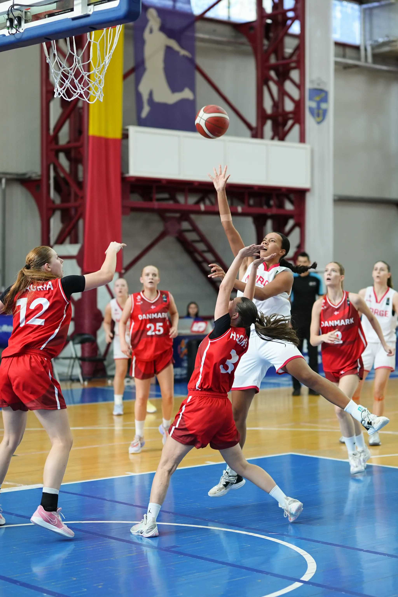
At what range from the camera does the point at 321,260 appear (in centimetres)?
3357

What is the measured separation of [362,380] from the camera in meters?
15.3

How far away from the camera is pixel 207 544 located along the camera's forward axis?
9011 millimetres

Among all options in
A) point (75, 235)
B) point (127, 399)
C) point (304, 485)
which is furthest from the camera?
point (75, 235)

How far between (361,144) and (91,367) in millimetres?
15822

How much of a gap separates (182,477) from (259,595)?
538 cm

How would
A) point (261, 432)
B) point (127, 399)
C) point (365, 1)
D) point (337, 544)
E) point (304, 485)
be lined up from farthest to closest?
point (365, 1) > point (127, 399) > point (261, 432) > point (304, 485) > point (337, 544)

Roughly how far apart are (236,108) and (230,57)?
1.23m

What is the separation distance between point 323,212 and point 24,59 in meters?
7.53

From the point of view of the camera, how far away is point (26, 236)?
31.2 meters

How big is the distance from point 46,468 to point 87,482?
3.34 metres

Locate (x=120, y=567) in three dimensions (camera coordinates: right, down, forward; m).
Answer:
(-0.43, 1.46, 8.23)

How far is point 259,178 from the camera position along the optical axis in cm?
3203

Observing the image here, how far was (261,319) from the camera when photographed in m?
10.7

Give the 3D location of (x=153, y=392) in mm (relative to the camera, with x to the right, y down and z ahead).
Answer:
(-747, 1560, 25027)

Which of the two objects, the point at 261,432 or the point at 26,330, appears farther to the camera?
the point at 261,432

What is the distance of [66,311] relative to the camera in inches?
368

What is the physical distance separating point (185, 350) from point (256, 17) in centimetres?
1204

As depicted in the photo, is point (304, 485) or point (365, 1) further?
point (365, 1)

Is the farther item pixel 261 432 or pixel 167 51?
pixel 167 51

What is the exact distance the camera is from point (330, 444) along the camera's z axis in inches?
623

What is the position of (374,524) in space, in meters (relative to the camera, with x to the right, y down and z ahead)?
(1.14, 1.47, 9.83)

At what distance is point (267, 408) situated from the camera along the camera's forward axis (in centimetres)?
2132
